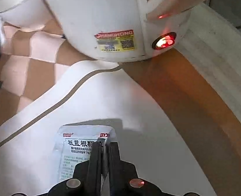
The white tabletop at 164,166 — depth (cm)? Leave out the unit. 12.3
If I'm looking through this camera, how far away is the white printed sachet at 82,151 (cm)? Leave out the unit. 12.5
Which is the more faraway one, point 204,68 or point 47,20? point 47,20
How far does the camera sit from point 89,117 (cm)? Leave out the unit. 14.8
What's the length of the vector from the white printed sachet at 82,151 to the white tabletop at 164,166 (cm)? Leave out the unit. 6.1
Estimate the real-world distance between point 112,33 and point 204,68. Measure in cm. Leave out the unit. 8.5
